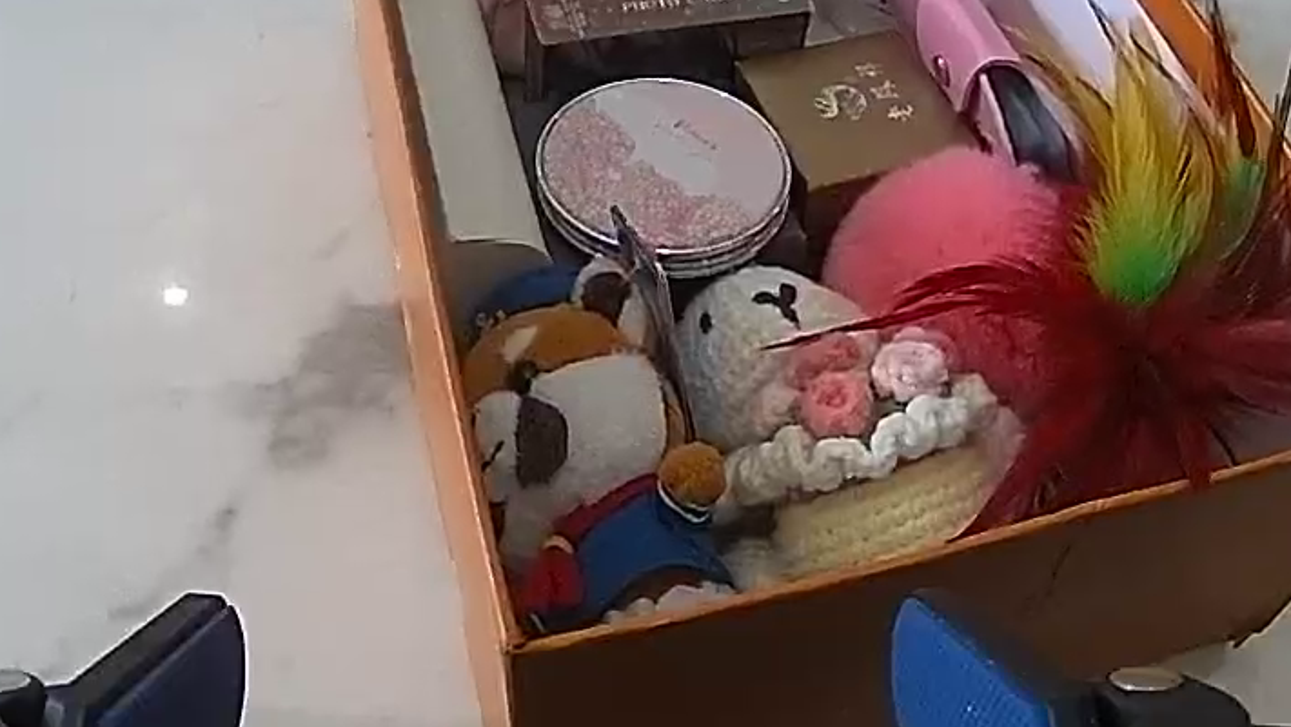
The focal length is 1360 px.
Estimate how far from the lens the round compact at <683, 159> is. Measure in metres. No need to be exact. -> 0.37 metres
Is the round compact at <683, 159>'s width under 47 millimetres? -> nope
